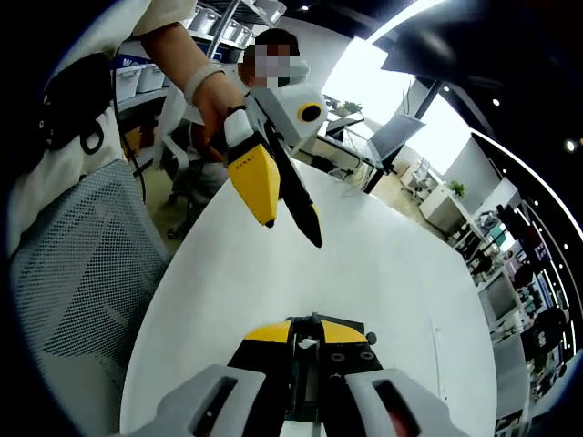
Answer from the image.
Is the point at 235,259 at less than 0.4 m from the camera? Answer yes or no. yes
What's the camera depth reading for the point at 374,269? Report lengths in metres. 0.419 m
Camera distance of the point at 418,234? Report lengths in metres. 0.687 m
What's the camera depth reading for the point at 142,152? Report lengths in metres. 1.158 m
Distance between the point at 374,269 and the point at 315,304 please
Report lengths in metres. 0.193 m
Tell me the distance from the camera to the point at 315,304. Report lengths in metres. 0.300 m
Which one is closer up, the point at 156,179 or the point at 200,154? the point at 200,154
